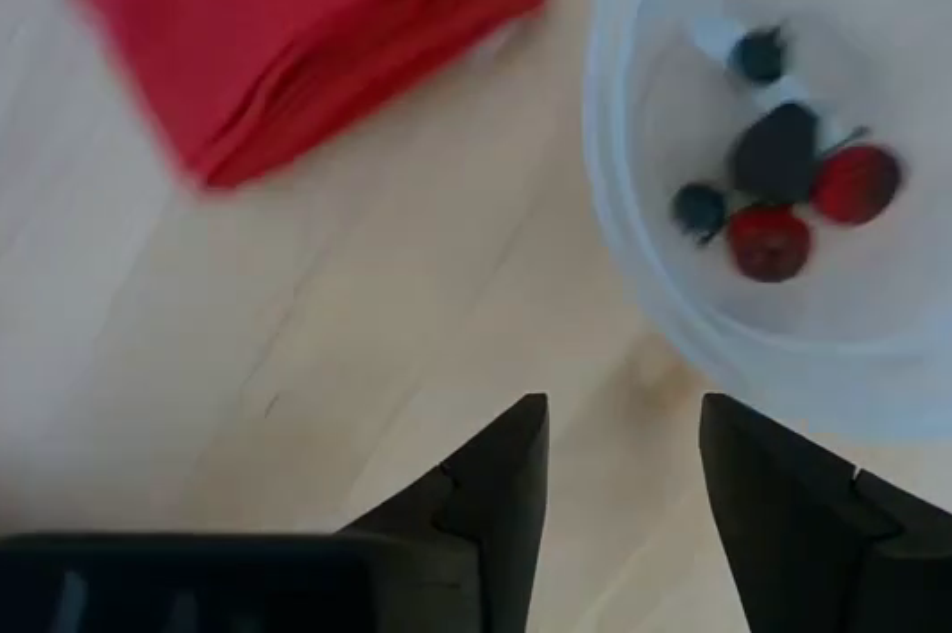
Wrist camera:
would the red cherry at (768, 233) be more than 1.2 centimetres across
Yes or no?
Yes.
Give me the width of the tiny dark berry at (700, 201), please. Answer in a sentence.
The real width of the tiny dark berry at (700, 201) is roughly 1.6 centimetres.
distance from camera to the red cherry at (768, 233)? Answer in a sentence.
Seen from the camera, the red cherry at (768, 233) lies at a depth of 16.4 centimetres.
How distant is the red cherry at (768, 233) from the tiny dark berry at (700, 201)? Reply in plain English.
Straight-line distance, the tiny dark berry at (700, 201) to the red cherry at (768, 233): 2.1 centimetres.
